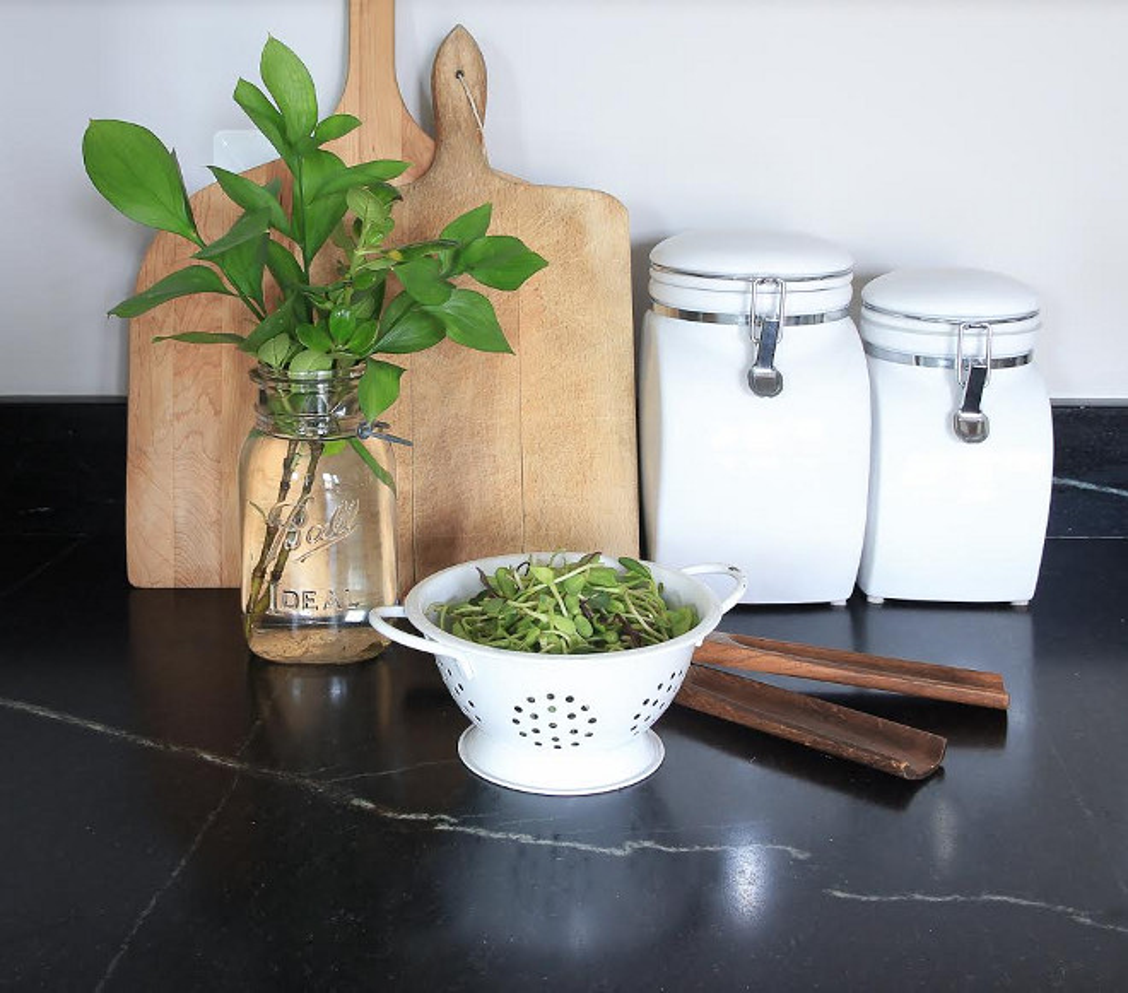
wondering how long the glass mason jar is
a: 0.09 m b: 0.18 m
b
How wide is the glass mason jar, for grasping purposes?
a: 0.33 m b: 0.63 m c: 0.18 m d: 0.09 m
d
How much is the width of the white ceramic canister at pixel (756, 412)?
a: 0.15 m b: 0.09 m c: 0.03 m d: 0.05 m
a
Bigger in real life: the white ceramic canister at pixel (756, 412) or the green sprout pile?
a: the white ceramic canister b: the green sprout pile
a
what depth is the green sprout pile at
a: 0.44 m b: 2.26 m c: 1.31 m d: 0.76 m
c
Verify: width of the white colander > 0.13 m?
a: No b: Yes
b
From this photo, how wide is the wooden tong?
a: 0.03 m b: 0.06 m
b
